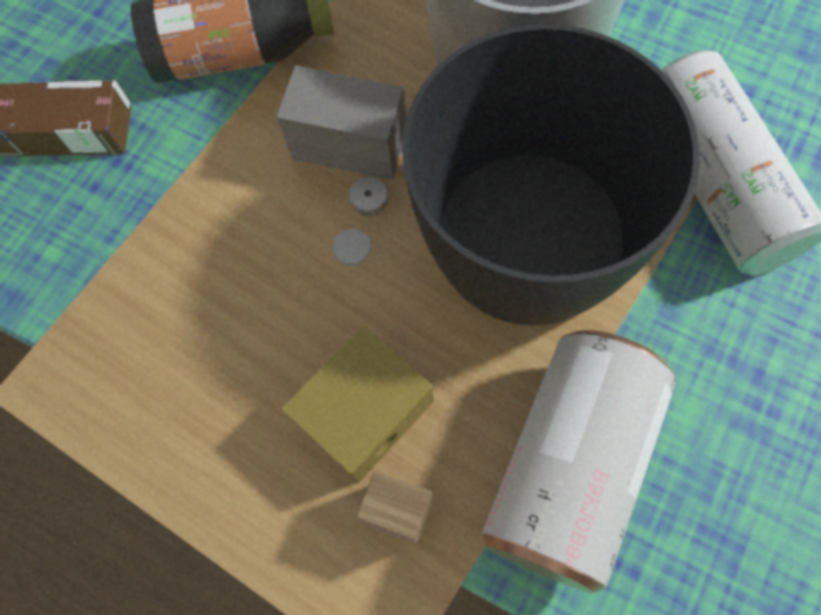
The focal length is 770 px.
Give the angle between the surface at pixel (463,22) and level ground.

86°

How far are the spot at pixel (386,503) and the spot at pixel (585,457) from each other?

10.3 centimeters

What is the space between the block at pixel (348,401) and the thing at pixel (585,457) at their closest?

5.4 centimeters

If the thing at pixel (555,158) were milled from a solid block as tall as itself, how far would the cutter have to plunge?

10.1 centimeters

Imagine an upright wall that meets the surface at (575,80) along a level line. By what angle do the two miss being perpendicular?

84°

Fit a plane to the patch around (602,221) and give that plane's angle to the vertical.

90°

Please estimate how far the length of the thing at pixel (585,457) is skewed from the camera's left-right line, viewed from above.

66°

